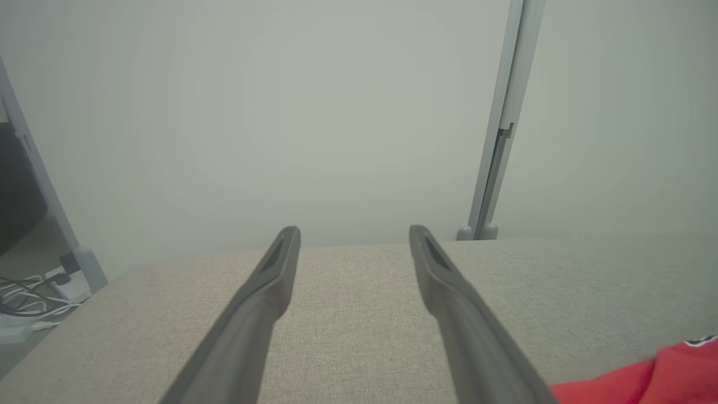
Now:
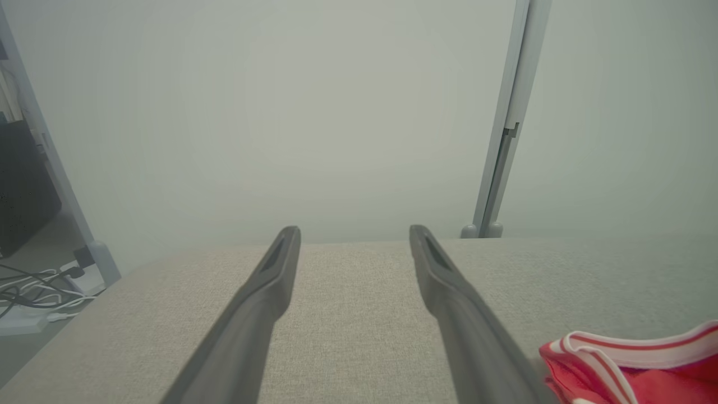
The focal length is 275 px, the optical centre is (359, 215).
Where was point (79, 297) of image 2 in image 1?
[65, 305]
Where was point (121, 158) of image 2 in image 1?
[106, 160]
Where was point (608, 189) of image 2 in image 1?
[602, 190]
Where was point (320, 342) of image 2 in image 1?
[313, 354]
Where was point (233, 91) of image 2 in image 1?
[222, 91]
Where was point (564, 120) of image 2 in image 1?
[558, 120]
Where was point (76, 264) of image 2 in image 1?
[62, 270]
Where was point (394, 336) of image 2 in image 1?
[392, 346]
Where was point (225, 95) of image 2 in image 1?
[215, 95]
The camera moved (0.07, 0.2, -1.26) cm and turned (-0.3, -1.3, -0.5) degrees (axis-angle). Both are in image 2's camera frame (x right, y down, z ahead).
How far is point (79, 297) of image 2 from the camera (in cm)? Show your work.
Match in image 1: (65, 305)
Lens distortion: too large to triangulate
Estimated depth ≈ 81.3 cm
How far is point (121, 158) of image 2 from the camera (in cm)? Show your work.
Match in image 1: (106, 160)
Lens distortion: too large to triangulate
Estimated depth ≈ 57.9 cm
